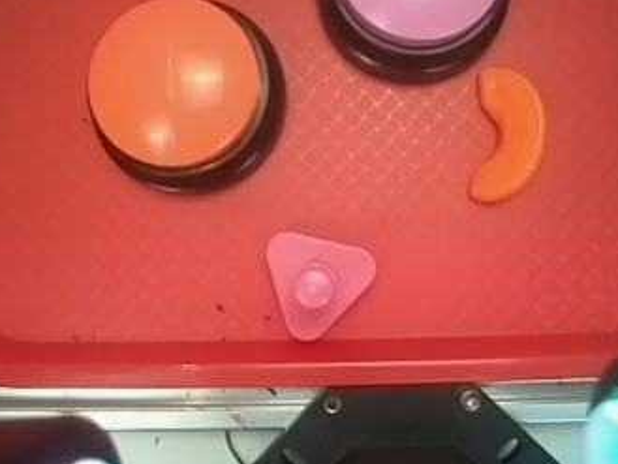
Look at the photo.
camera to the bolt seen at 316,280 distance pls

Roughly 22.5 cm.

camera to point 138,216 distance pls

Roughly 28.1 cm.

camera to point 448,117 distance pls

Roughly 27.6 cm.

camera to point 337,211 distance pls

Roughly 27.6 cm.

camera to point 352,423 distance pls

Roughly 25.5 cm.

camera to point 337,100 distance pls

Roughly 27.8 cm.

